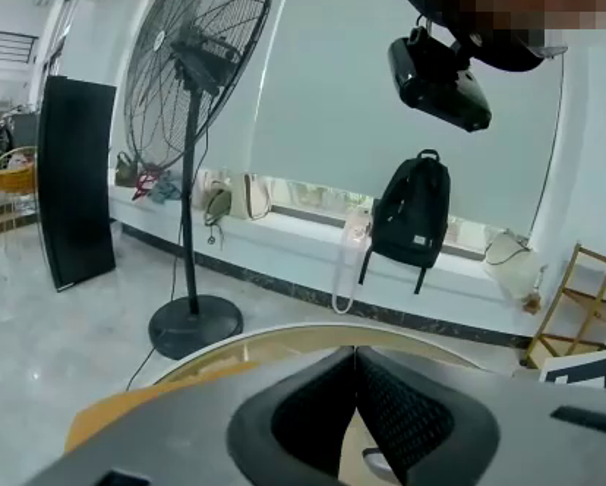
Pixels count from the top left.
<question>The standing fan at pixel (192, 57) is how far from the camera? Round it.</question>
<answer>Maybe 49 cm.</answer>
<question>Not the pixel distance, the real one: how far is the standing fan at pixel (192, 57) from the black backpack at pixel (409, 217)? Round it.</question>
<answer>Just about 95 cm.</answer>
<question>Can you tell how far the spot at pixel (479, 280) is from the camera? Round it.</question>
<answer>Around 78 cm.</answer>
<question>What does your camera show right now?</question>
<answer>Your gripper is over a round table in a bright room, with a large black standing fan, a tall black panel, a wooden shelf, and a backpack and other bags along a window ledge with the blinds down.</answer>
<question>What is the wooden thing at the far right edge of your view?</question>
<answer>A small shelf or rack</answer>
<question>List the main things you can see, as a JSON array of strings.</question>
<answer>["standing fan", "black backpack", "bags", "window ledge", "roller blinds", "tall black panel", "wooden shelf", "round table", "black device hanging at the top", "gripper jaws"]</answer>
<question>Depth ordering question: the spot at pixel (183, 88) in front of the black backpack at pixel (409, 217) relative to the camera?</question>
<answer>Yes.</answer>
